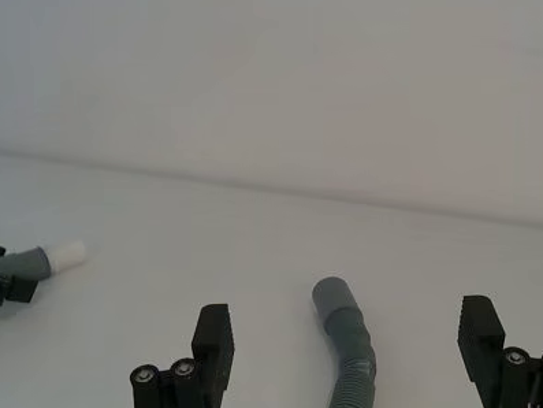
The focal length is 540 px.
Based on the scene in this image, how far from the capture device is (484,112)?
40.0 cm

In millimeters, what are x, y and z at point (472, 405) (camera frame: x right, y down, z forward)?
(106, 106, 266)

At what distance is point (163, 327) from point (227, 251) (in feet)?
0.311

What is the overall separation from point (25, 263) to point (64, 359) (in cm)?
10.3

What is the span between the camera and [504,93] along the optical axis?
0.387 metres

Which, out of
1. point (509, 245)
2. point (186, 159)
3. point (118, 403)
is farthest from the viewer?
point (186, 159)

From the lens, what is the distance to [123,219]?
49.0cm

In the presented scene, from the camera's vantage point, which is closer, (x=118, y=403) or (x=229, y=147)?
(x=118, y=403)

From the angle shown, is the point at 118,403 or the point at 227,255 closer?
the point at 118,403

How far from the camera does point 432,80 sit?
16.00 inches

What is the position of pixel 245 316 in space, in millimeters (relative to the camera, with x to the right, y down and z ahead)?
(-17, 76, 359)

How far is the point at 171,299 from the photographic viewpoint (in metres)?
0.384

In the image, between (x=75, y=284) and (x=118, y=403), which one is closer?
(x=118, y=403)

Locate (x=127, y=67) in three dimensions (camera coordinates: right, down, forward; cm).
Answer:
(-13.2, -12.5, 52.5)

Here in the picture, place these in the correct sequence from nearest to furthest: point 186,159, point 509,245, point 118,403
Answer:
1. point 118,403
2. point 509,245
3. point 186,159

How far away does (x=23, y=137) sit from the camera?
0.625m

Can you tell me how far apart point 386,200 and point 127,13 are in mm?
280

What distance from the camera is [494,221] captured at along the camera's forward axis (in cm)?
43.9

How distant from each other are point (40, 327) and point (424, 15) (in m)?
0.343

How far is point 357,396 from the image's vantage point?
26.5 centimetres

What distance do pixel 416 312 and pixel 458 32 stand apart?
20.2 cm

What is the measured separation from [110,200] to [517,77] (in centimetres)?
37.1

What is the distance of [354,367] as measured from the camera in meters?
0.285
